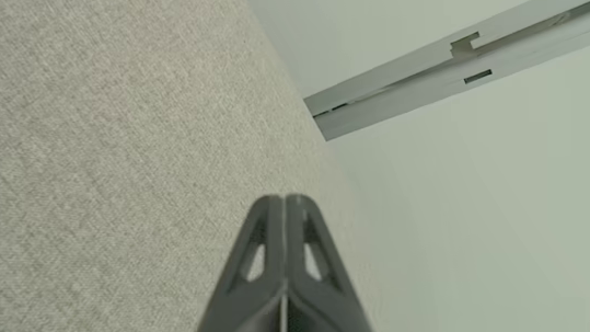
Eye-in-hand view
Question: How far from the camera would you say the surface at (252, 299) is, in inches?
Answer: Approximately 2.9 in.

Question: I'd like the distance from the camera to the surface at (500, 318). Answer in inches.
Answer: Roughly 36.0 in from the viewpoint.

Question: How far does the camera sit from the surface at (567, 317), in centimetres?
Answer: It's 88.6 cm away.

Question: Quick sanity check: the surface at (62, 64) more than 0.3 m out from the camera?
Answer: no

